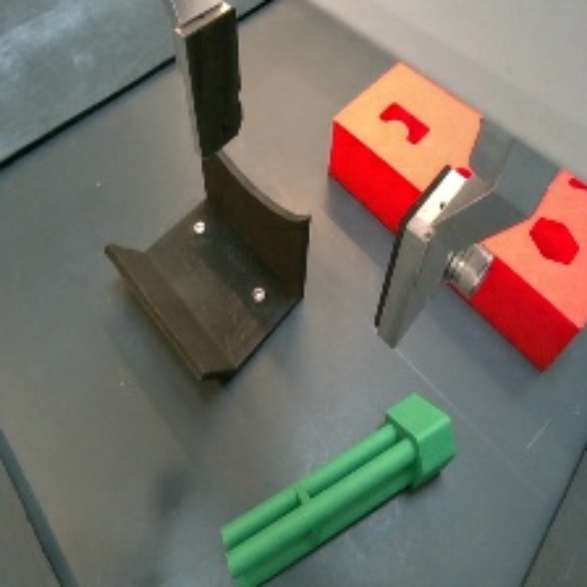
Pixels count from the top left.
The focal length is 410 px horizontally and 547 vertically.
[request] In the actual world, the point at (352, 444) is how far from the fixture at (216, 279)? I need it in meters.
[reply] 0.147 m
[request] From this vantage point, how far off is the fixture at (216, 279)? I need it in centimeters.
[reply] 34.0 cm
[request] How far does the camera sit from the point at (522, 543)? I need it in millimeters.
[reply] 269 mm
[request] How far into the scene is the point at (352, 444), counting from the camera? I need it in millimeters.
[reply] 292 mm
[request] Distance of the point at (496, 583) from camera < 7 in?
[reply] no
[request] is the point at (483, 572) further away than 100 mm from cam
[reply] yes
